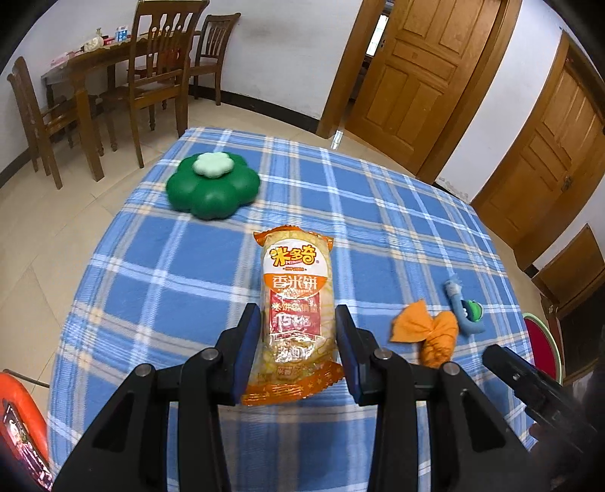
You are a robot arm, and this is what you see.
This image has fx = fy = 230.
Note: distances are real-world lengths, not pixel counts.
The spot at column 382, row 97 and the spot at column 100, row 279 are 81 in apart.
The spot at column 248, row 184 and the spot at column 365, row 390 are 8 in apart.
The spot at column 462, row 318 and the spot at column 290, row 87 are 74 in apart.
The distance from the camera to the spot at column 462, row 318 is 7 in.
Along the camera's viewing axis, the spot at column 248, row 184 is 8 in out.
